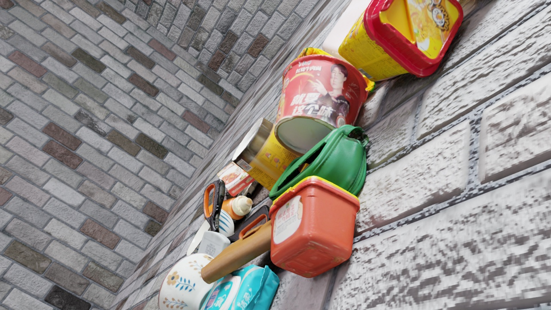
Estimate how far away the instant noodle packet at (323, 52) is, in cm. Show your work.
Edge pixels: (301, 52), (375, 85)
Actual span ~ 13.5 cm
Span in the image = sqrt((375 - 301)**2 + (85 - 52)**2) = 81 px
Focal length ~ 390 px
Distance from the camera = focal length * actual span / span in the image = 390 * 13.5 / 81 = 65.0 cm
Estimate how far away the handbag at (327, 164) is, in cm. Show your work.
Edge pixels: (272, 186), (363, 186)
Actual span ~ 11.9 cm
Span in the image = 363 - 272 = 91 px
Distance from the camera = focal length * actual span / span in the image = 390 * 11.9 / 91 = 51.0 cm
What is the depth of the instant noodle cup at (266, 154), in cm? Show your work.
Edge pixels: (244, 136), (284, 170)
Actual span ~ 9.1 cm
Span in the image = sqrt((284 - 244)**2 + (170 - 136)**2) = 52 px
Distance from the camera = focal length * actual span / span in the image = 390 * 9.1 / 52 = 68.2 cm
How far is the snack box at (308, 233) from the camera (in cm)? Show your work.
Edge pixels: (312, 176), (312, 277)
Actual span ~ 10.8 cm
Span in the image = 277 - 176 = 101 px
Distance from the camera = focal length * actual span / span in the image = 390 * 10.8 / 101 = 41.7 cm
